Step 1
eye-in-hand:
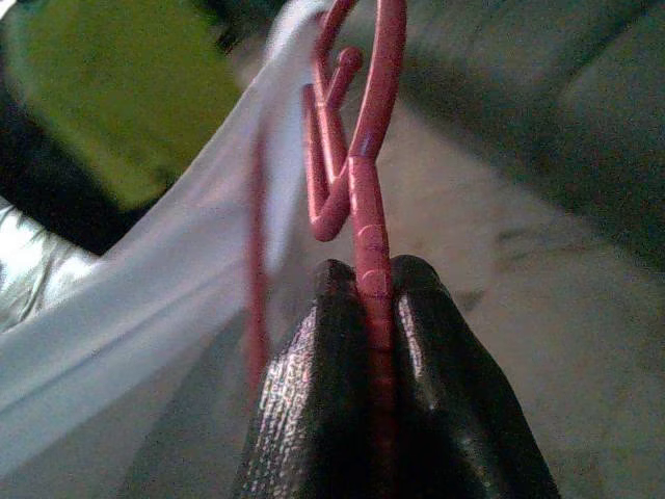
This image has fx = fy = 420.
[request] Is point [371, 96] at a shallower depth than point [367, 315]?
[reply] no
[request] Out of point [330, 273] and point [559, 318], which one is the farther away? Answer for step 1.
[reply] point [559, 318]
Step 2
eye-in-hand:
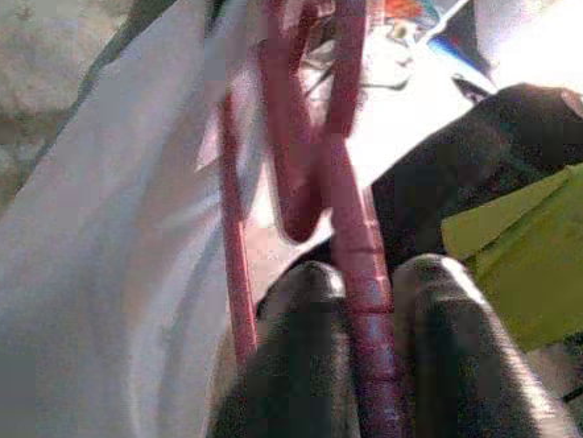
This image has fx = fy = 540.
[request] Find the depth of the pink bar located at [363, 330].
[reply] 7.6 cm
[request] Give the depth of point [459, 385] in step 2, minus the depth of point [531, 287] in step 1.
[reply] -73.8 cm
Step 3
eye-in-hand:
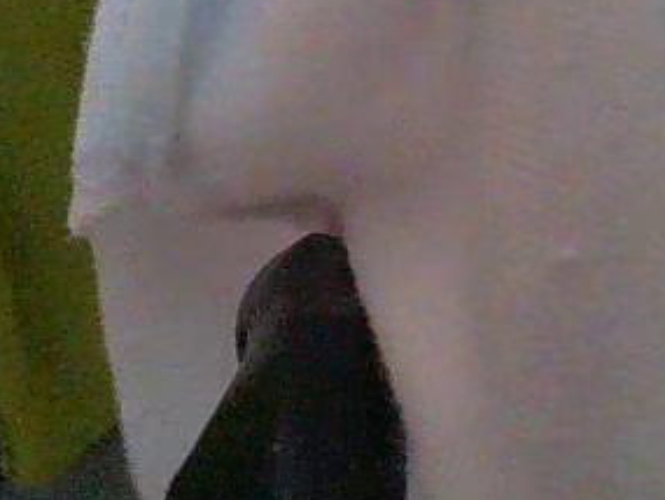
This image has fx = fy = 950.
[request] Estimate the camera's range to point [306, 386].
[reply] 6.3 cm
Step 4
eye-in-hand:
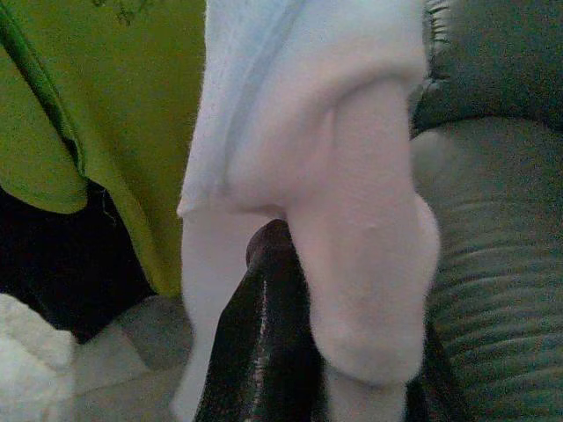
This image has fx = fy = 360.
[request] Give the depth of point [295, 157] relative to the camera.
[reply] 5.8 cm
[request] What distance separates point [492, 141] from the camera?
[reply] 45.8 cm
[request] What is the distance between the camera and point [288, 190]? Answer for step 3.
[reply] 6.3 cm
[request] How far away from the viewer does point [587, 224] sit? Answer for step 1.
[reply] 78.7 cm
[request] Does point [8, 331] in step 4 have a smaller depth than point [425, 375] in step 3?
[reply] no
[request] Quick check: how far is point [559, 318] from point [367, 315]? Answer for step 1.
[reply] 83.5 cm
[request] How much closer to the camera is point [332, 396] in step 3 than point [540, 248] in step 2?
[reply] 70.3 cm
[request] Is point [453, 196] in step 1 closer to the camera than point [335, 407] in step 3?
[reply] no
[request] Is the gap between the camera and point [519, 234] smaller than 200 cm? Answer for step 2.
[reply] yes
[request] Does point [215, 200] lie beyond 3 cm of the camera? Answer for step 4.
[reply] yes
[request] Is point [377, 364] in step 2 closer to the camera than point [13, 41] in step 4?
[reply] yes
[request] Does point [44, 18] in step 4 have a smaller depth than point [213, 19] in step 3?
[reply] no
